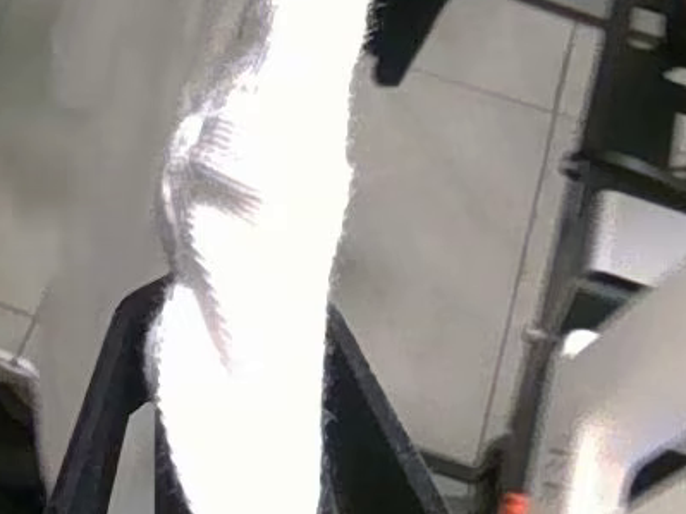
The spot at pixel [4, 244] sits 1.47 m from the camera.
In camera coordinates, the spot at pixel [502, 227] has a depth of 1.64 m.
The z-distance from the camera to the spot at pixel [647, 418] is 0.48 m.
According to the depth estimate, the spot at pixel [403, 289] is 1.56 m from the camera.
